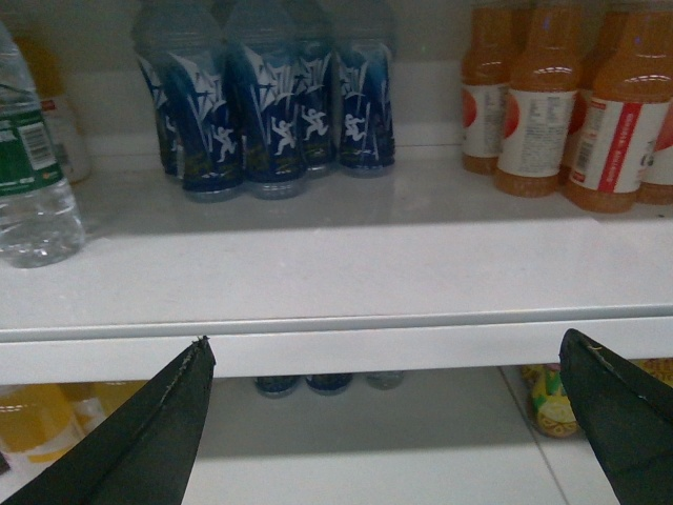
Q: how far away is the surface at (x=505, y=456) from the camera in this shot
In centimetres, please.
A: 51.2 cm or so.
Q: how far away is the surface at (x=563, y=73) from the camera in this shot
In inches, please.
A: 14.9 in from the camera.
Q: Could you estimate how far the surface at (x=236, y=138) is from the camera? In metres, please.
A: Estimated at 0.445 m.
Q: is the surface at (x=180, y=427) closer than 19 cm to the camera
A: Yes.
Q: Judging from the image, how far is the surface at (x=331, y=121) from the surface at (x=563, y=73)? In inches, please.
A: It's about 9.5 in.
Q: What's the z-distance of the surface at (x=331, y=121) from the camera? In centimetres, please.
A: Around 49.1 cm.
